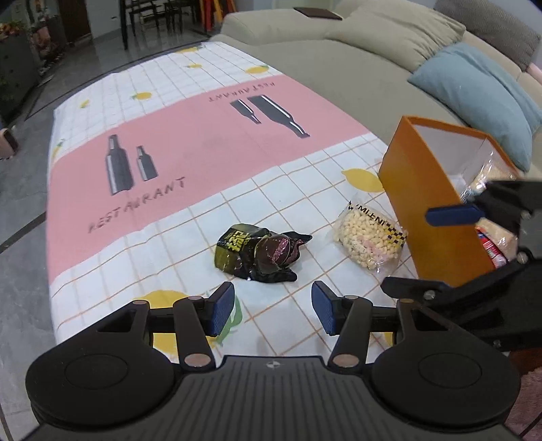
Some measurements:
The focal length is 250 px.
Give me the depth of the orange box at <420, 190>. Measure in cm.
26.6 centimeters.
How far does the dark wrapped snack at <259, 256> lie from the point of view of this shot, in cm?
26.1 centimeters.
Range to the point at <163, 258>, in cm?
27.8 centimeters.
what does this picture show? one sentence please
a black gripper reaches over a table with a pink and white patterned cloth, where a dark wrapped package, a clear packet and an open box sit near a sofa.
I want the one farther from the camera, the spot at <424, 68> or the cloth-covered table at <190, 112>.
The spot at <424, 68>.
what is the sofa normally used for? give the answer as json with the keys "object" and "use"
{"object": "sofa", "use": "sitting or lounging on"}
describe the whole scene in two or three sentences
a table in what looks like a living room is covered with a white and pink cloth printed with bottles and yellow shapes. on it are a dark shiny package, a clear packet with something pale inside, and an open orange-brown box with things in it. a light sofa with blue and dark cushions is behind the table, and black gripper parts show at the front.
